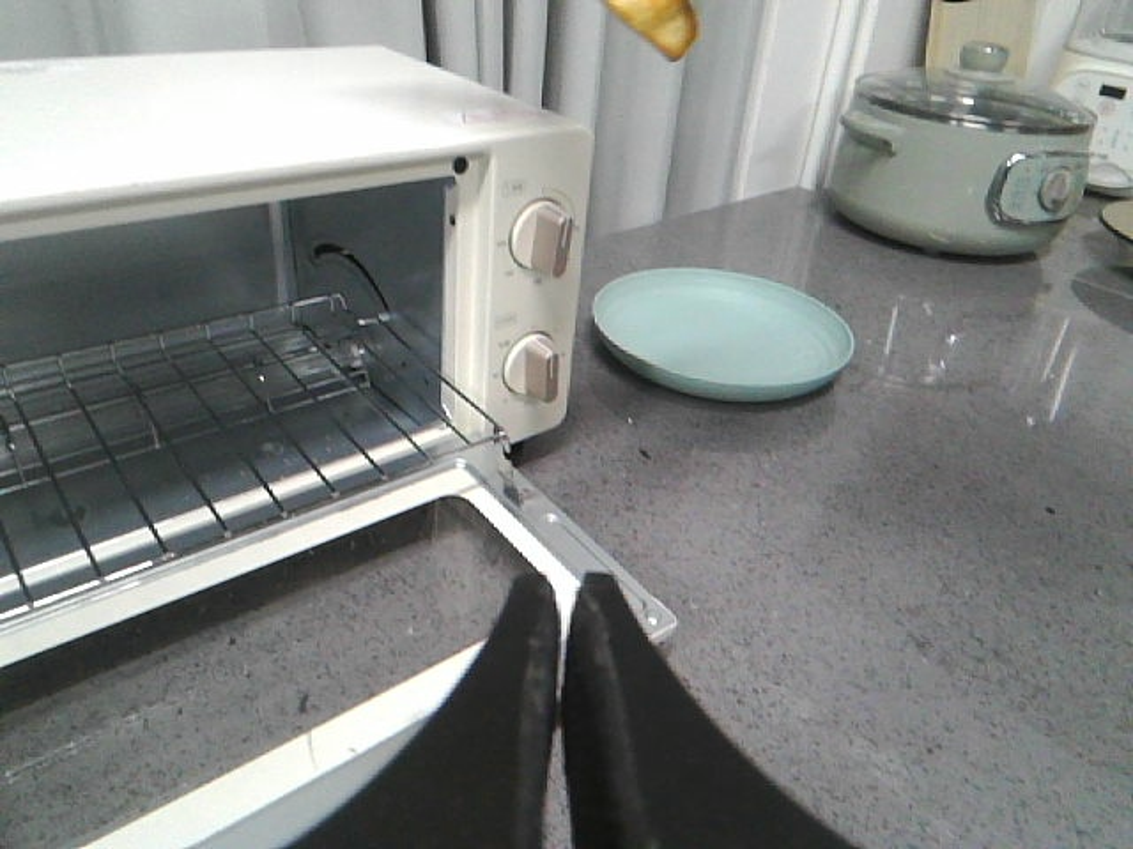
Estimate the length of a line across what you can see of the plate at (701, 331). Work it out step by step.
Real size ≈ 19.3 cm
Edge pixels: (593, 314), (850, 356)
Size in the image = √((850 - 593)² + (356 - 314)²) = 260 px
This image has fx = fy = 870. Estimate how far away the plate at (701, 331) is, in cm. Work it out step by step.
Distance from the camera = focal length · real size / size in the image = 870 · 19.3 / 260 = 64.6 cm
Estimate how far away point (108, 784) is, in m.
0.333
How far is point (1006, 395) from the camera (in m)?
0.641
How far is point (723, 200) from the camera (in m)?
1.025
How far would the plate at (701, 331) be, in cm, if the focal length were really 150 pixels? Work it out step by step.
Distance from the camera = focal length · real size / size in the image = 150 · 19.3 / 260 = 11.1 cm
